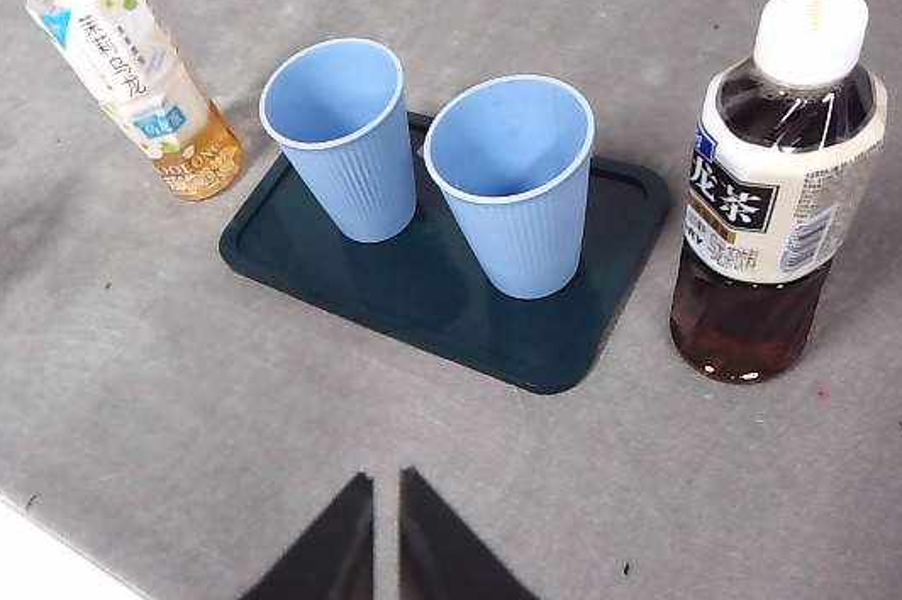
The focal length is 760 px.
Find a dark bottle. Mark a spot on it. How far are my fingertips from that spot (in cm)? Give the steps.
Where the fingertips would meet: pixel (389, 496), depth ≈ 12.3 cm
Dark bottle: pixel (773, 187), depth ≈ 26.8 cm
Ahead = object depth − fingertip depth = 26.8 − 12.3 = 14.5 cm
Right of the fingertips ≈ 13.5 cm
Down from the fingertips ≈ -7.3 cm
Total distance = √(ahead² + right² + down²) = √(14.5² + 13.5² + (-7.3)²) = 21.1 cm
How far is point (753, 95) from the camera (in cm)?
26.2
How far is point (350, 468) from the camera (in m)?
0.425
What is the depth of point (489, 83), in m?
0.398
